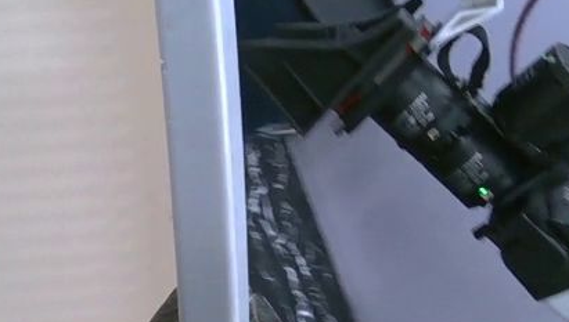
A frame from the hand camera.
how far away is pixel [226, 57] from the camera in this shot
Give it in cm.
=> Roughly 9.0 cm.
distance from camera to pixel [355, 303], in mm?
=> Somewhere near 928 mm.
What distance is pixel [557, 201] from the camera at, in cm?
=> Roughly 43.3 cm.
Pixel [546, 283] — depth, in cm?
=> 44.0 cm or so.
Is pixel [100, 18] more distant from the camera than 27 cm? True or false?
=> false
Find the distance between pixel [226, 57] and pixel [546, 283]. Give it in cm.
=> The distance is about 41.4 cm.
